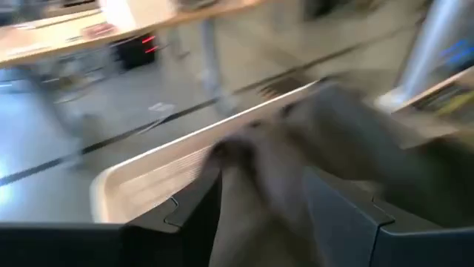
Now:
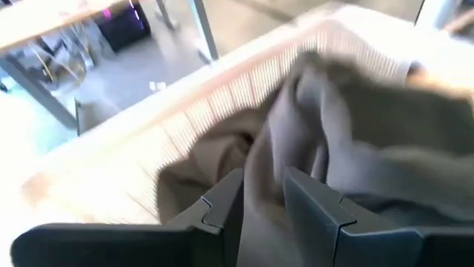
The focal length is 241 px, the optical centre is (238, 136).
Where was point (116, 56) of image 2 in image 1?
[122, 76]
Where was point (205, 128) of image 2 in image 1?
hidden
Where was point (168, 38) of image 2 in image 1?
[175, 66]
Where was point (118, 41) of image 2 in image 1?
[126, 64]
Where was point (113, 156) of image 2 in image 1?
[166, 168]
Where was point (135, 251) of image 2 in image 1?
on the gripper
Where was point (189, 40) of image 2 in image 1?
[195, 69]
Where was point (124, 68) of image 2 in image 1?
[129, 87]
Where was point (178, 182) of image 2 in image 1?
hidden
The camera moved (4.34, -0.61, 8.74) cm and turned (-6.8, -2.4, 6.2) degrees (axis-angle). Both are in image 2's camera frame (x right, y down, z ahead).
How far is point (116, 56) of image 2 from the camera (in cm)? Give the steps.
Same point in image 1: (122, 76)
Lens distortion: small
With the camera's turn undone = (122, 76) rotated by (6.8, 2.4, -6.2) degrees = (123, 59)
Shift in x = 123 - 116 = 7 px, too small to triangulate
Estimated depth ~ 264.7 cm
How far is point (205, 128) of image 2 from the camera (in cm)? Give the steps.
Same point in image 1: hidden, so can't triangulate
Estimated depth ~ 27.1 cm
